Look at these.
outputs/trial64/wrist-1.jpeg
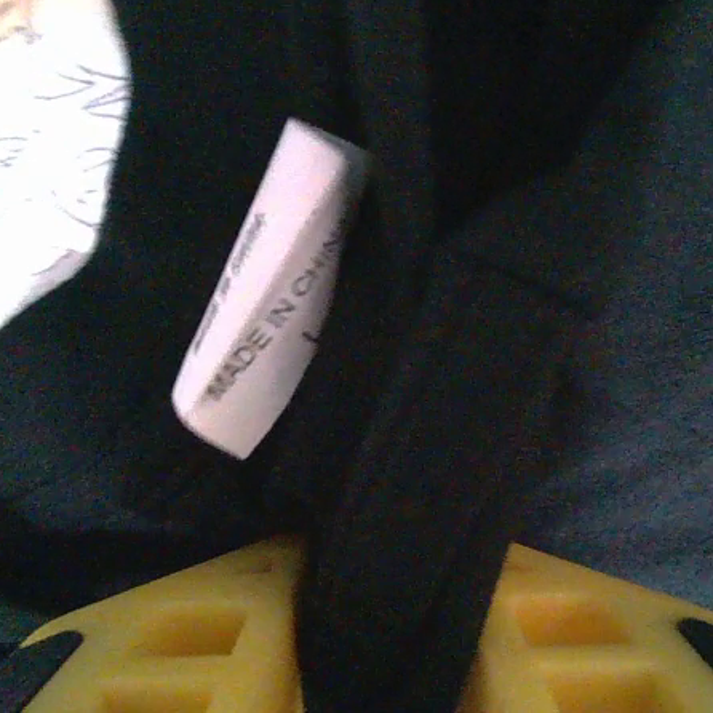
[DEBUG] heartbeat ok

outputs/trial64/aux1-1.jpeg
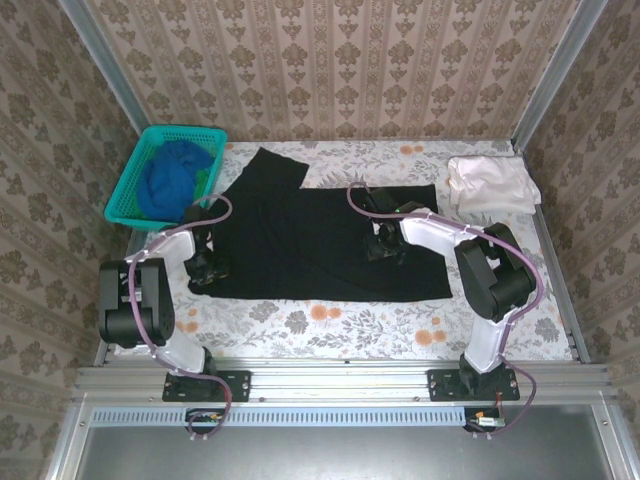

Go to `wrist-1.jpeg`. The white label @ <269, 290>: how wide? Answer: roughly 14 mm
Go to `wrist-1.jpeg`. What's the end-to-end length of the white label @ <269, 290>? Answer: roughly 43 mm
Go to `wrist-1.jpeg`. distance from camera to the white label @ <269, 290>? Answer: roughly 78 mm
